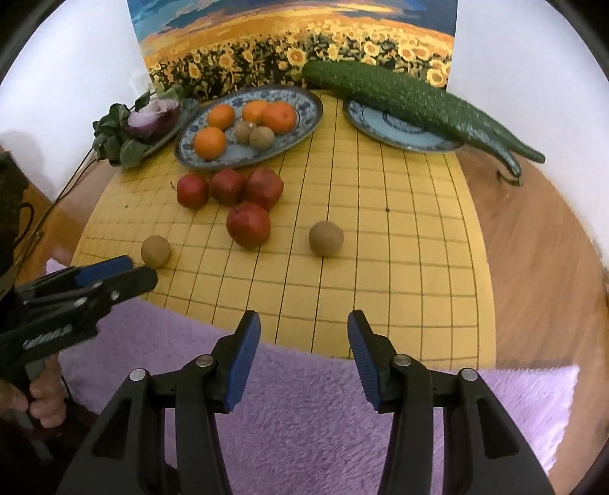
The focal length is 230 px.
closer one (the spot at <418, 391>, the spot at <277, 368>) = The spot at <418, 391>.
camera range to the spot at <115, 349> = 13.8cm.
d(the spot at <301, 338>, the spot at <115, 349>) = 16.1cm.
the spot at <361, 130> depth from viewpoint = 22.3cm.
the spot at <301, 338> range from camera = 14.2cm.
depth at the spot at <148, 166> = 24.6cm.
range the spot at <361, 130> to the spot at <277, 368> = 23.7cm.
